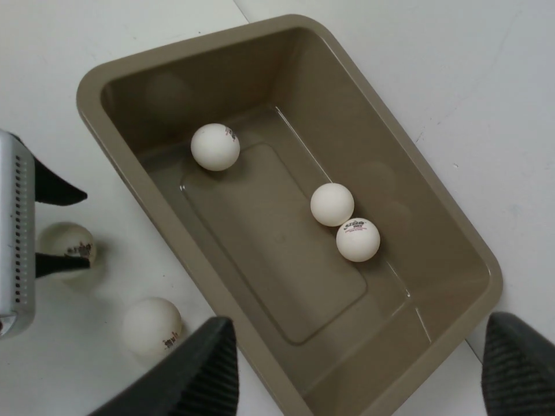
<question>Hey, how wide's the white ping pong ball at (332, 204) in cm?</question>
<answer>3.9 centimeters</answer>
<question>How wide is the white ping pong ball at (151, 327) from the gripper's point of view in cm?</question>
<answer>3.9 centimeters</answer>
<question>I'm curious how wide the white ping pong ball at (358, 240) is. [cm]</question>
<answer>4.0 centimeters</answer>
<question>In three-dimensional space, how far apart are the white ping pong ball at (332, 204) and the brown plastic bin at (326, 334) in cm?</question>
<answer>11.4 centimeters</answer>
